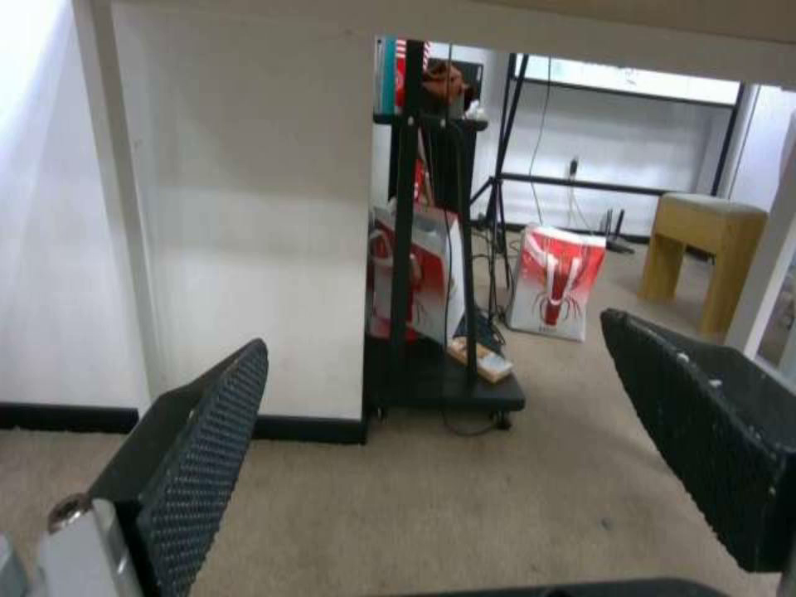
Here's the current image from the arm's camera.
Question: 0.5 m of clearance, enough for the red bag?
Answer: Yes

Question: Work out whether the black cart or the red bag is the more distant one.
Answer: red bag

